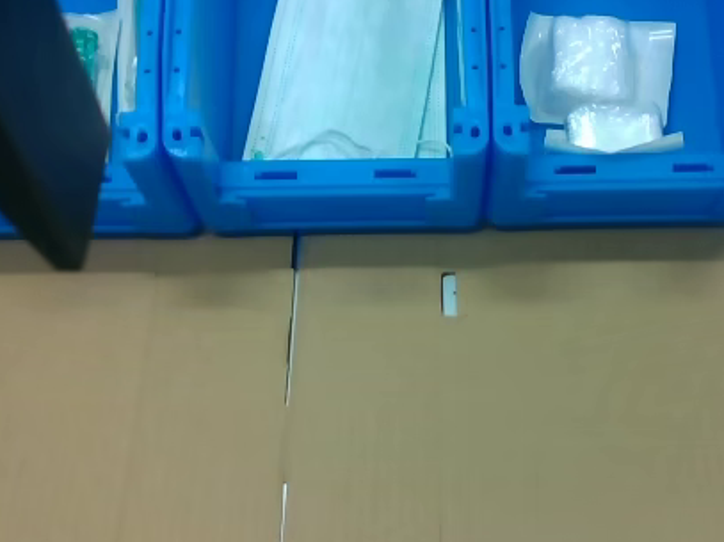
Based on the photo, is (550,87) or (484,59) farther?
(550,87)

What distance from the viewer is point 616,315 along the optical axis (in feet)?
1.85

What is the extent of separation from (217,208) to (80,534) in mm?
169

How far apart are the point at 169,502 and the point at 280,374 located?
8.1 centimetres

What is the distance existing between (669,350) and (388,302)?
0.15m

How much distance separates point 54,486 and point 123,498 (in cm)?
3.4

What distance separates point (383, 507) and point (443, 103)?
230 millimetres

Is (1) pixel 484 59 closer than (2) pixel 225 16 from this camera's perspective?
Yes

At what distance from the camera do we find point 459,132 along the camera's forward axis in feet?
1.64

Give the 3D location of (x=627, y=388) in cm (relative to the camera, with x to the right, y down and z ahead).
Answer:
(13.3, 5.9, 54.3)

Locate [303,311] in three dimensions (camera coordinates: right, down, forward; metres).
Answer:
(-0.030, 0.021, 0.576)

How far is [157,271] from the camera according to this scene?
0.59 m

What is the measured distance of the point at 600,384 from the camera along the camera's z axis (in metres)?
0.54

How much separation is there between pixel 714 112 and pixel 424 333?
21.2cm

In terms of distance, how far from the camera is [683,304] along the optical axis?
1.859ft

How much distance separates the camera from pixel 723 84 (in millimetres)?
599

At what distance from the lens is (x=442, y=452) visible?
0.53 m

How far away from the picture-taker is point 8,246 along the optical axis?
0.61 meters

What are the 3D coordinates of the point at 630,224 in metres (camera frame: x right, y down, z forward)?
(0.146, -0.025, 0.589)

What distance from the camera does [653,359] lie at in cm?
55.0

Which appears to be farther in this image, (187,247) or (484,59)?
(187,247)
